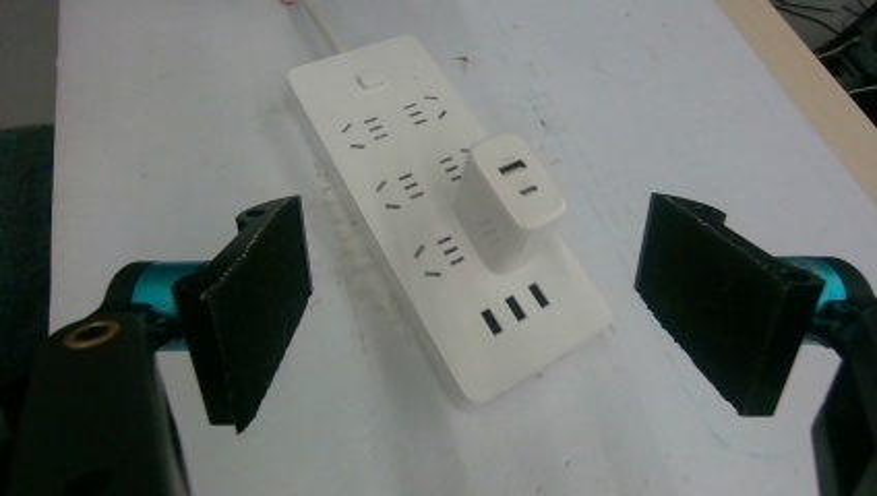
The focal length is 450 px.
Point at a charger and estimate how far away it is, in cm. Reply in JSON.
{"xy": [509, 203], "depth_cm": 18.4}
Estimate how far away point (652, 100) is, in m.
0.329
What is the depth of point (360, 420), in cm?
21.4
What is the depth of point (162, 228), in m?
0.244
